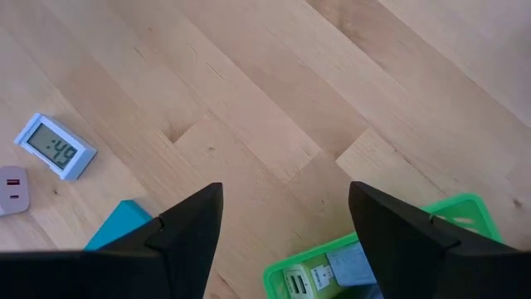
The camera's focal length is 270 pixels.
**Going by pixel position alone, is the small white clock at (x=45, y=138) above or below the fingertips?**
above

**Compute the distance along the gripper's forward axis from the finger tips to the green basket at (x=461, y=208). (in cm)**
roughly 6.1 centimeters

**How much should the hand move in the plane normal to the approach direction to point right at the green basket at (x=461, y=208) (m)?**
0.123 meters to the right, 0.046 meters down

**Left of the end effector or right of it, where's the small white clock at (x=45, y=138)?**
left

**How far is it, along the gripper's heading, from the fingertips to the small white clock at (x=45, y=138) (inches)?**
roughly 5.4 inches

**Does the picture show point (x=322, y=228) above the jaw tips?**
no

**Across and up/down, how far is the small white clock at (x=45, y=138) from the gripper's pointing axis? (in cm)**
21.3 centimeters to the left, 2.2 centimeters down

